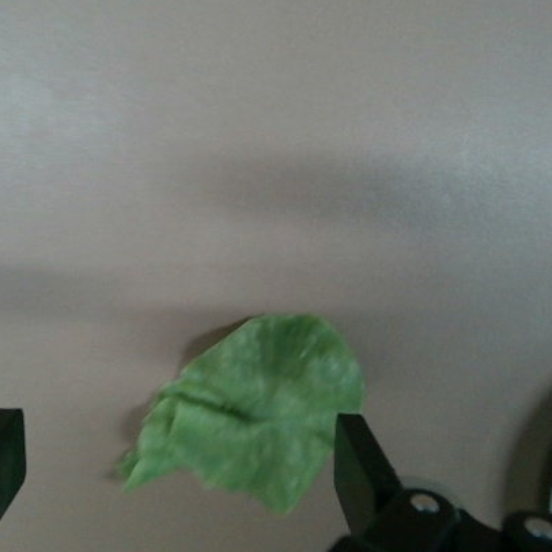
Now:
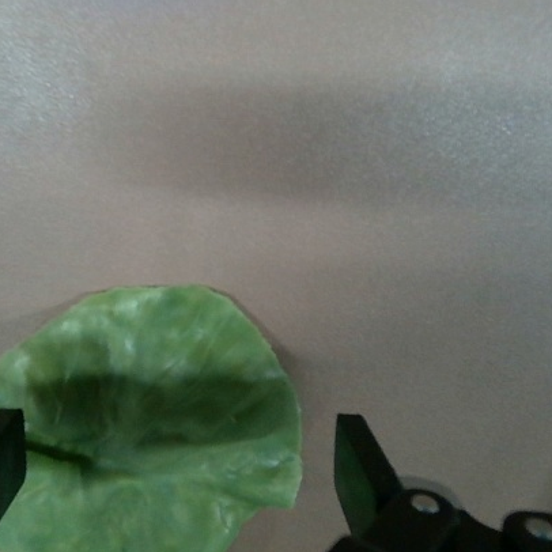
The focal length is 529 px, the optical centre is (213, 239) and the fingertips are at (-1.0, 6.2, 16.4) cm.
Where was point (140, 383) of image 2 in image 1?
[277, 368]
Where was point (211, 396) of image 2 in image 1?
[316, 376]
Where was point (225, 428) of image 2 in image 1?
[322, 395]
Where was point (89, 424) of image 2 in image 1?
[247, 391]
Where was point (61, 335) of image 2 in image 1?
[236, 341]
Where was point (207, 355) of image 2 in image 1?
[316, 353]
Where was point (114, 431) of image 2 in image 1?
[262, 395]
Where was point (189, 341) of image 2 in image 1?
[307, 345]
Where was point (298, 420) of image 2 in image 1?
[362, 393]
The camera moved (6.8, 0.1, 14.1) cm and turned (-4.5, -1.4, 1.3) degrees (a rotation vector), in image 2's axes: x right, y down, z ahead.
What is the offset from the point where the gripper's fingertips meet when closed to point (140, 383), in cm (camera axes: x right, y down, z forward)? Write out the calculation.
Match in image 1: (277, 368)
Lens distortion: small
With the camera's turn undone = (277, 368) rotated by (4.5, 1.4, -1.3) degrees = (291, 323)
Parallax in x = 291 - 140 = 151 px
Pixels from centre = 291 - 213 = 78 px
Depth = (focal length · move right - pixels from centre · move ahead) / parallax = (529 · 6.8 - 78 · 14.1) / 151 = (3597.2 - 1099.8) / 151 = 2497.4 / 151 = 16.5 cm
Right of the camera = (x - centre x) · depth / focal length = (140 - 213) · 16.5 / 529 = -2.3 cm
Down from the camera = (y - centre y) · depth / focal length = (383 - 239) · 16.5 / 529 = 4.5 cm
From the fingertips = (right, down, depth) - fingertips = (-2.3, 4.5, 16.5) - (-1.0, 6.2, 16.4) = (-1.3, -1.7, 0.1) cm
Between the fingers? maybe
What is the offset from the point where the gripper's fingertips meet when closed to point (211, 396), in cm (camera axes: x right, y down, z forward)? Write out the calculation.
Match in image 1: (316, 376)
Lens distortion: small
With the camera's turn undone = (316, 376) rotated by (4.5, 1.4, -1.3) degrees = (330, 331)
Parallax in x = 330 - 211 = 119 px
Pixels from centre = 330 - 213 = 117 px
Depth = (focal length · move right - pixels from centre · move ahead) / parallax = (529 · 6.8 - 117 · 14.1) / 119 = (3597.2 - 1649.7) / 119 = 1947.5 / 119 = 16.4 cm
Right of the camera = (x - centre x) · depth / focal length = (211 - 213) · 16.4 / 529 = -0.1 cm
Down from the camera = (y - centre y) · depth / focal length = (396 - 239) · 16.4 / 529 = 4.9 cm
From the fingertips = (right, down, depth) - fingertips = (-0.1, 4.9, 16.4) - (-1.0, 6.2, 16.4) = (0.9, -1.3, 0.0) cm
Between the fingers? maybe
